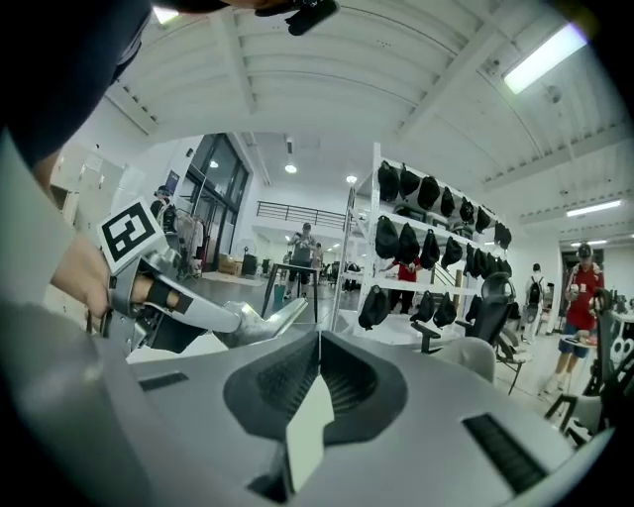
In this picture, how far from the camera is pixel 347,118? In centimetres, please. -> 144.7 centimetres
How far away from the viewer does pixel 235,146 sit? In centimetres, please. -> 425.7 centimetres
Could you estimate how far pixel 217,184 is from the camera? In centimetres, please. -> 412.6 centimetres
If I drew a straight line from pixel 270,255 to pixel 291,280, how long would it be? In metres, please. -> 3.666 metres
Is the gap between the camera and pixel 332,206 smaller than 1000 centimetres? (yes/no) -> yes
